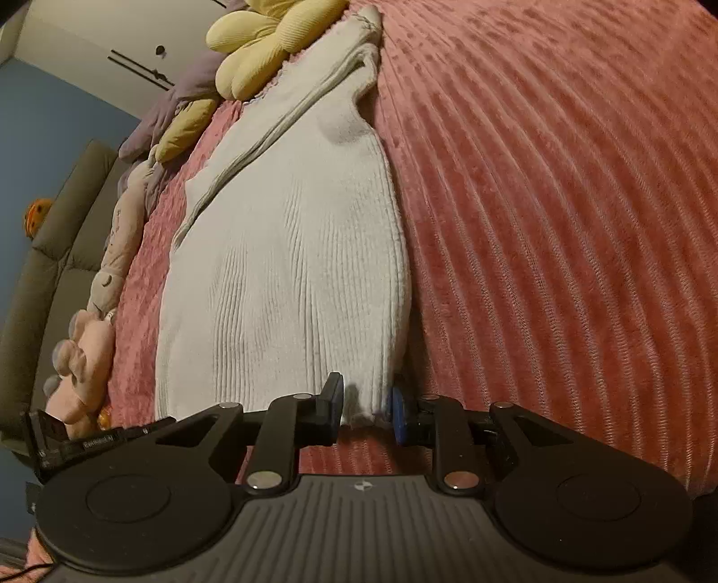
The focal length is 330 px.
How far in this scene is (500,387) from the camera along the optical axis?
0.127 m

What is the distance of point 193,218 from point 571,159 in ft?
1.635

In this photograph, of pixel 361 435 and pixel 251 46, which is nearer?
pixel 361 435

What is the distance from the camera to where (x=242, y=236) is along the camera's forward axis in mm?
302

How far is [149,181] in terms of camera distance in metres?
0.986

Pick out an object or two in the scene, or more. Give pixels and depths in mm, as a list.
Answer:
- purple duvet (179, 103): 863 mm
- pink plush toy (85, 358): 629 mm
- yellow flower-shaped pillow (265, 40): 534 mm

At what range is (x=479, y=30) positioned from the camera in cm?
17.6

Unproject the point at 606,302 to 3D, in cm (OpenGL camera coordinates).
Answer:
(9.4, 0.0, -10.5)

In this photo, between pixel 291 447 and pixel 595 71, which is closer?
pixel 291 447

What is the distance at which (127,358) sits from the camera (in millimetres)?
580

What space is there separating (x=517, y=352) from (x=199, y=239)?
40.6 centimetres

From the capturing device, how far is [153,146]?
1.030 m

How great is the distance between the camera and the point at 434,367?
0.147 metres

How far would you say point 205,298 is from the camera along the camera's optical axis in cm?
31.3

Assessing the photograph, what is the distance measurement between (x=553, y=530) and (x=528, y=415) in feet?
0.149

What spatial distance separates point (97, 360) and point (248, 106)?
71.8 centimetres

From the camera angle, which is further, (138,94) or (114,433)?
(138,94)

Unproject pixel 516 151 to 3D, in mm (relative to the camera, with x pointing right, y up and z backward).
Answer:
(76, 75, -141)
